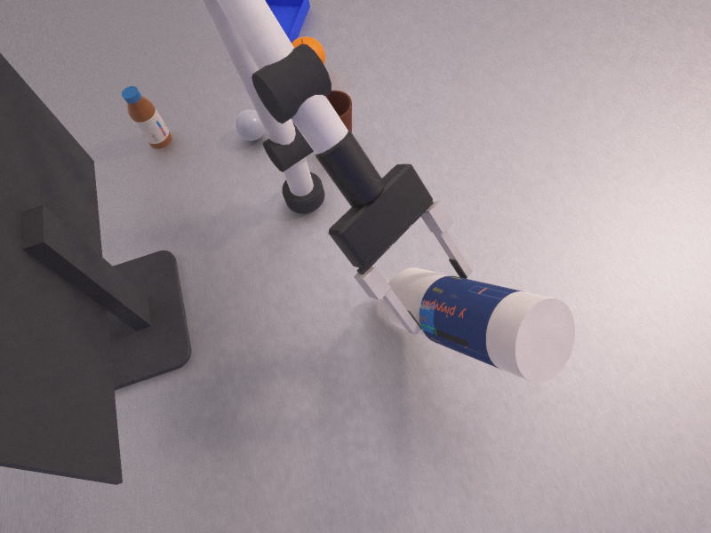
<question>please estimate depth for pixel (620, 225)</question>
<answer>83.3 cm</answer>
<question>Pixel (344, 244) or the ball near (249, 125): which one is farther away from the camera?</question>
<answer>the ball near (249, 125)</answer>
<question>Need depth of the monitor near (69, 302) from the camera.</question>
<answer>65.5 cm</answer>
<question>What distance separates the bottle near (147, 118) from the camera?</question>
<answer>94.7 cm</answer>
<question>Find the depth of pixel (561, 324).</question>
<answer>53.0 cm</answer>
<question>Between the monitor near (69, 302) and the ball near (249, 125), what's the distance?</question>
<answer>45.9 cm</answer>
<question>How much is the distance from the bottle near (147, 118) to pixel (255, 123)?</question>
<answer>19.8 cm</answer>
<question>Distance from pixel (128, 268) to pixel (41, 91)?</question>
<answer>55.2 cm</answer>
